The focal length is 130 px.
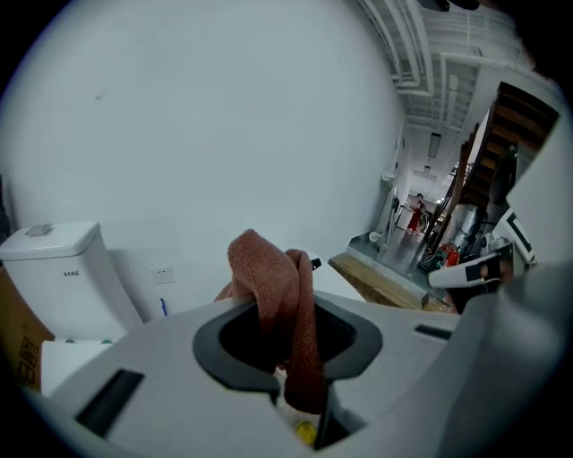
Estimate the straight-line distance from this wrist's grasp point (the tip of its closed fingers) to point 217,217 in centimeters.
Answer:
45.2

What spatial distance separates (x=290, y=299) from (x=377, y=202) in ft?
6.773

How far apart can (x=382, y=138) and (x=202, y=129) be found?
5.514 feet

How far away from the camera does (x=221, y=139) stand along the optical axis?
1.205 feet

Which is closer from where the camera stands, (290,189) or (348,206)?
(290,189)

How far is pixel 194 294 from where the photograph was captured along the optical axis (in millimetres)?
517

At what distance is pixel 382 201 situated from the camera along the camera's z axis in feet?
5.989

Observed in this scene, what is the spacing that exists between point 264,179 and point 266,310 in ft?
1.716

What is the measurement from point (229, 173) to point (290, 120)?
0.347 meters

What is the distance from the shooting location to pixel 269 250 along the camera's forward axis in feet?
0.317

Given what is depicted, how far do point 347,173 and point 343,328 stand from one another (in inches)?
41.38

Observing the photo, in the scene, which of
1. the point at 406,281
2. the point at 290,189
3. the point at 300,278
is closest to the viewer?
the point at 300,278

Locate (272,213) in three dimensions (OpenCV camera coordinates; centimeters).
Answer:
(-6.1, -6.8, 62.6)

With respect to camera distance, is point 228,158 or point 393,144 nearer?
point 228,158

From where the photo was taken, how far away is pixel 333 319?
68 mm

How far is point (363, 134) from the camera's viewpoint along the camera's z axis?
34.21 inches

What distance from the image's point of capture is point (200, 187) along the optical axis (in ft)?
1.280

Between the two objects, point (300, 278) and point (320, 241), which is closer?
point (300, 278)

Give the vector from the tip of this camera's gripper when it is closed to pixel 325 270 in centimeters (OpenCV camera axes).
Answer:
(18.2, 15.1, 50.3)

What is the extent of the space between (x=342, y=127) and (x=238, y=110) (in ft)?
2.144

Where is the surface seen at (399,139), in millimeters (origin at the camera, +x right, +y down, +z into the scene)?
(1818, -1403, 1540)

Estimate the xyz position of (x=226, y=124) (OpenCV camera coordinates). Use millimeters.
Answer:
(-193, -335, 354)

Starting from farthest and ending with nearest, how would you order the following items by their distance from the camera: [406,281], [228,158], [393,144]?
[393,144], [406,281], [228,158]

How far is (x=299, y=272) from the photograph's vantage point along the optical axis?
0.102 meters

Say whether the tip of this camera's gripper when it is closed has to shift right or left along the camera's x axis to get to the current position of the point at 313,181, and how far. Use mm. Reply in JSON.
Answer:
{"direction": "right", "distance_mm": 148}

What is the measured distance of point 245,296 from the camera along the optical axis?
0.088 meters

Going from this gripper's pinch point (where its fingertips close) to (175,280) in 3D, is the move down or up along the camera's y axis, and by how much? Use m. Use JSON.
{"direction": "down", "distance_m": 0.161}
